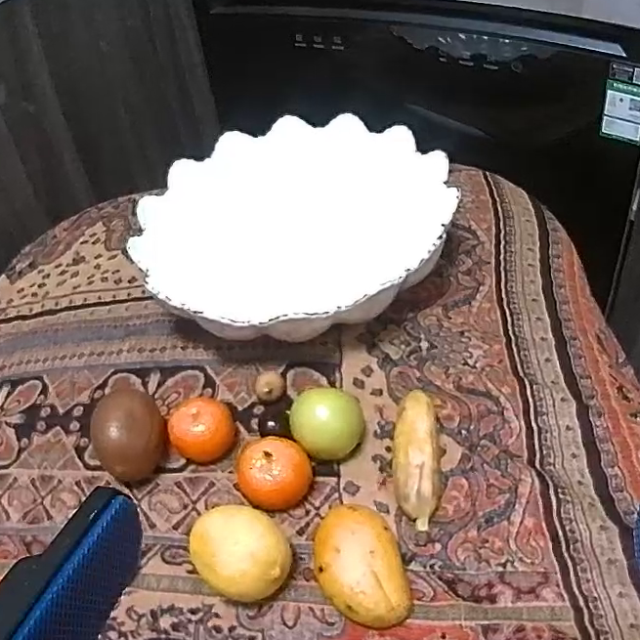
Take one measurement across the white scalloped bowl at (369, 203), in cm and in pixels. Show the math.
Actual size ≈ 27.2 cm
Opposite edges: (144, 273), (446, 181)
Apparent size = √((446 − 144)² + (273 − 181)²) = 316 px
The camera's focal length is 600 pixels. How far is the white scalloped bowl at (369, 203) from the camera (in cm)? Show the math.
Depth = focal length × actual size / apparent size = 600 × 27.2 / 316 = 51.6 cm
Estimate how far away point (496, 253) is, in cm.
53.2
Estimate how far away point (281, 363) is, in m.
0.462
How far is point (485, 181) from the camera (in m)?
0.613
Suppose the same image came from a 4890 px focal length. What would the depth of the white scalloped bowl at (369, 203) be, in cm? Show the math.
Depth = focal length × actual size / apparent size = 4890 × 27.2 / 316 = 420.9 cm
